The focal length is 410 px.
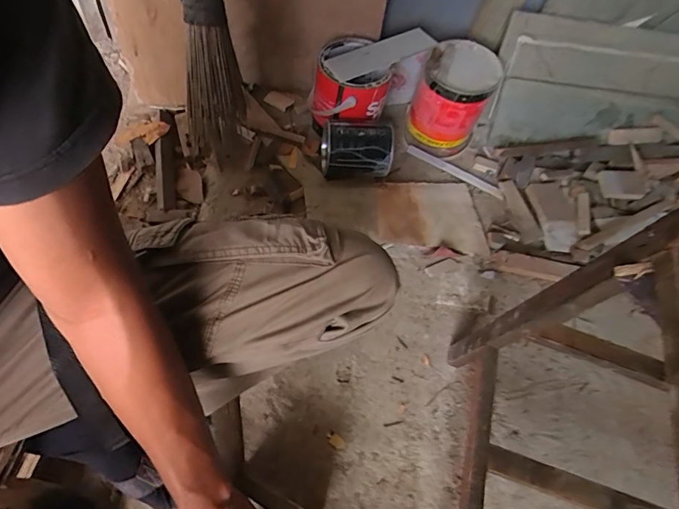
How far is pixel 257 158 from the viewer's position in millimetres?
841

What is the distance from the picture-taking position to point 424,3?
87.1 centimetres

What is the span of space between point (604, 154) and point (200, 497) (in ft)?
3.30

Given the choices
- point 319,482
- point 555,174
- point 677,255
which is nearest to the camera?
point 677,255

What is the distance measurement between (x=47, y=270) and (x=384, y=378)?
0.54 m

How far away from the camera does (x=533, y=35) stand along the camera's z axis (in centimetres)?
86.5

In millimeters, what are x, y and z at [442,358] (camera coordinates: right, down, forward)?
(167, 173, 702)

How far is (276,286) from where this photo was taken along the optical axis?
15.35 inches

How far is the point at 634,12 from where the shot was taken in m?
1.06

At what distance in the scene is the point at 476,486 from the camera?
19.75 inches

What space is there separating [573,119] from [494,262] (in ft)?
1.23

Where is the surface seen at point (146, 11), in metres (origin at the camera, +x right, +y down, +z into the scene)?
(-0.375, -0.471, 0.768)

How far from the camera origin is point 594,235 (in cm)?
83.8

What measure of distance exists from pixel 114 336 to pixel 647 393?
0.84 meters

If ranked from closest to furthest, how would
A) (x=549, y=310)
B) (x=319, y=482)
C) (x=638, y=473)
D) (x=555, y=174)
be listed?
1. (x=549, y=310)
2. (x=319, y=482)
3. (x=638, y=473)
4. (x=555, y=174)

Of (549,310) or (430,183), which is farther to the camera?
(430,183)

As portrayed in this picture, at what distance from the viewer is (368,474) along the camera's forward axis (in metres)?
0.60

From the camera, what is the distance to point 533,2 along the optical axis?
88.2 centimetres

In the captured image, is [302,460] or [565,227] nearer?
[302,460]

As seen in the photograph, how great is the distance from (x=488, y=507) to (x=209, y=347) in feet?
1.60

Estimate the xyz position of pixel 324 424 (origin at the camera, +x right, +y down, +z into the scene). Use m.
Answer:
(-0.025, 0.257, 0.623)

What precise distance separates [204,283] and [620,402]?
2.333 feet

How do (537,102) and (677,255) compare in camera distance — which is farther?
(537,102)
